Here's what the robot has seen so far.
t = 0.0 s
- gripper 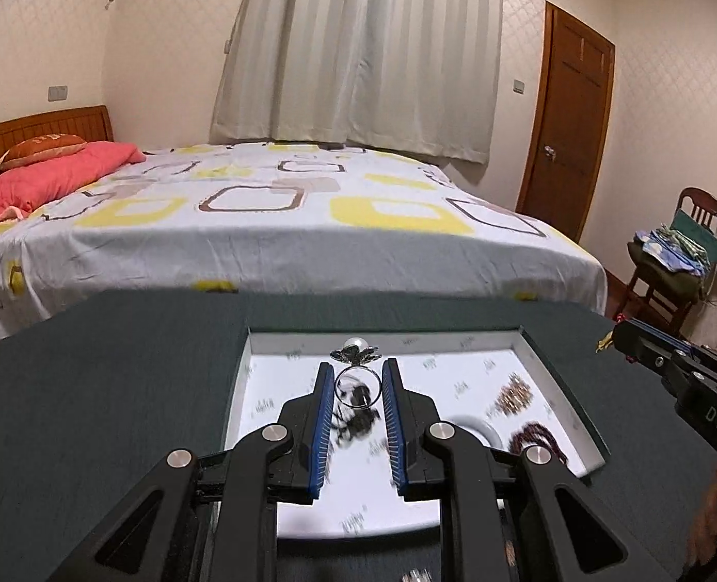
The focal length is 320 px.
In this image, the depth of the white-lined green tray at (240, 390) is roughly 26 cm.
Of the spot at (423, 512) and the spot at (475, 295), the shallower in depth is the spot at (423, 512).
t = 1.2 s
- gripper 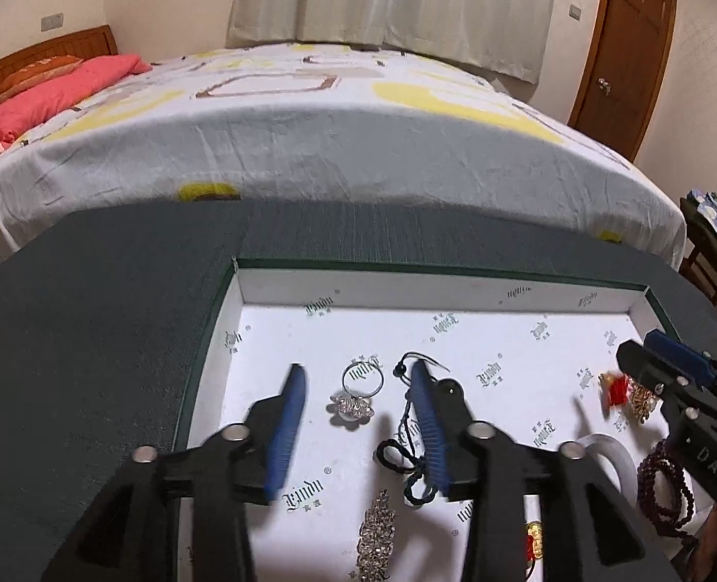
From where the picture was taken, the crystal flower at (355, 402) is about 15 cm away.
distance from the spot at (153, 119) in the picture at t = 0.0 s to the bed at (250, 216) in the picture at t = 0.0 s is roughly 170 cm
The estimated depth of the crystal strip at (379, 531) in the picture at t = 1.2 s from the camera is 10 cm.
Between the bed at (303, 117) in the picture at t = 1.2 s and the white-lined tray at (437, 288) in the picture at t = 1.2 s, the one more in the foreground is the white-lined tray.
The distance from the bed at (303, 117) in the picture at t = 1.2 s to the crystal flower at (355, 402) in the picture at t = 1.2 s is 28 cm.
